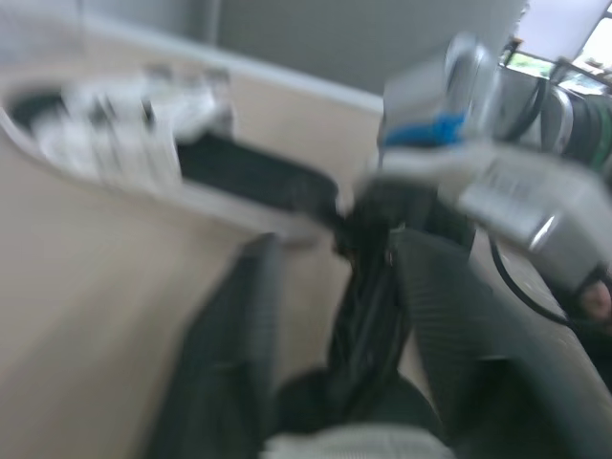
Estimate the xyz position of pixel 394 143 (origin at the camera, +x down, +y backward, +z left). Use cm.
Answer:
(-4.2, -19.4, -4.3)

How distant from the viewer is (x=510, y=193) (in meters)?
0.123

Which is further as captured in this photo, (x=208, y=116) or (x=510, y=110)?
(x=208, y=116)

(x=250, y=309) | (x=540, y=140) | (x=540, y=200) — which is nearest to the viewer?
(x=250, y=309)

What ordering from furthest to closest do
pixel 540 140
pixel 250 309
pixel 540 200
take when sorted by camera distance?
pixel 540 140 > pixel 540 200 > pixel 250 309

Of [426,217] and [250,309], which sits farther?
[426,217]

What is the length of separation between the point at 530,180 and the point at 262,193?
176mm

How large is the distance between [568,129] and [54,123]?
333 millimetres

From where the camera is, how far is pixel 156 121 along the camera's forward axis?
0.809ft

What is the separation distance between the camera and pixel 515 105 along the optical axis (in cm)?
21.6

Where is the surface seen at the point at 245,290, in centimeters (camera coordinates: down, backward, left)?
(1.2, -7.1, 1.2)

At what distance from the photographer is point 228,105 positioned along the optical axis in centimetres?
31.6

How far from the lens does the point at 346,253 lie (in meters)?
0.187

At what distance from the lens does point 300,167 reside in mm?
309

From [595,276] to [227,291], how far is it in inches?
4.83

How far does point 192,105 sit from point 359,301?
0.642 ft

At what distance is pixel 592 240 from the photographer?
0.394 feet

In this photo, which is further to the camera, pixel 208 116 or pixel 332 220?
pixel 208 116

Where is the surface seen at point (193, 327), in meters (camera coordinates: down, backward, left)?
(0.018, -0.067, 0.020)

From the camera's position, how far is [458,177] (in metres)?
0.142

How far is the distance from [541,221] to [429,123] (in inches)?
3.47

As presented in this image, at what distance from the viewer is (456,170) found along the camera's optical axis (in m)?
0.144

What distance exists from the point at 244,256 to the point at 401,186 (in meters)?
0.105
